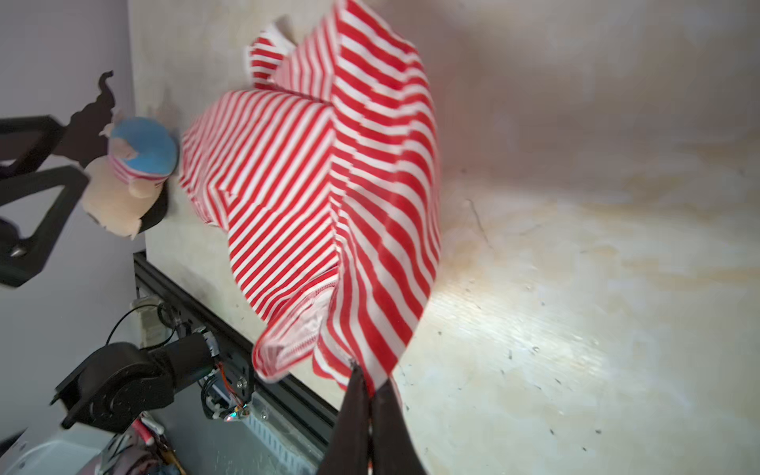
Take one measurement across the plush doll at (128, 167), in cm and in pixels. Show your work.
Real size: about 15.9 cm
Edge pixels: (99, 223), (153, 120)
Size in pixels = sqrt((153 - 99)^2 + (223 - 120)^2) = 116 px
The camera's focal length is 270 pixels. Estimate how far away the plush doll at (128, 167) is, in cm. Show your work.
Distance from the camera = focal length * real size / size in pixels = 270 * 15.9 / 116 = 37.0 cm
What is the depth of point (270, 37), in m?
0.260
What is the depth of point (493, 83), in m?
0.175
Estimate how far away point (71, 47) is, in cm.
43.6
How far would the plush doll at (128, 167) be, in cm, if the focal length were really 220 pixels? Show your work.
Distance from the camera = focal length * real size / size in pixels = 220 * 15.9 / 116 = 30.2 cm
